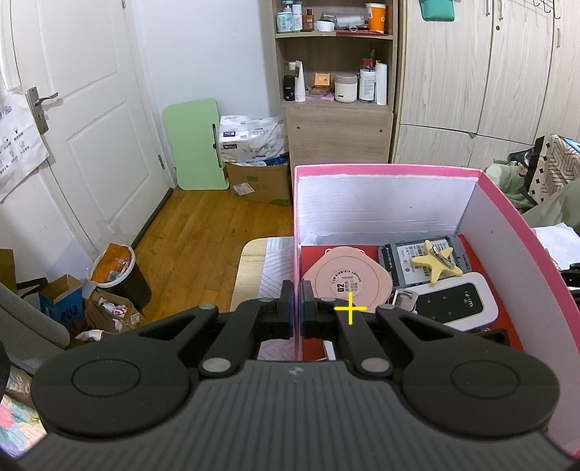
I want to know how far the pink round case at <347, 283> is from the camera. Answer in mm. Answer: 226 millimeters
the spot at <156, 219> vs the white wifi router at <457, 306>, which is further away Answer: the spot at <156, 219>
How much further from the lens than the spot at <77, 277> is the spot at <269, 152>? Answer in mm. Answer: 466 millimeters
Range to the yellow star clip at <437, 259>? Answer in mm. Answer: 240 millimeters
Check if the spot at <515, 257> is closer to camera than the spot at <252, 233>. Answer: yep
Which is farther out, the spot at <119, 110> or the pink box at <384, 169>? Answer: the spot at <119, 110>
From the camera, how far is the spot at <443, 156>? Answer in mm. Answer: 1073 millimeters
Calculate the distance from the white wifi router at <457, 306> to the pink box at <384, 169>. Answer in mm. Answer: 146 millimeters
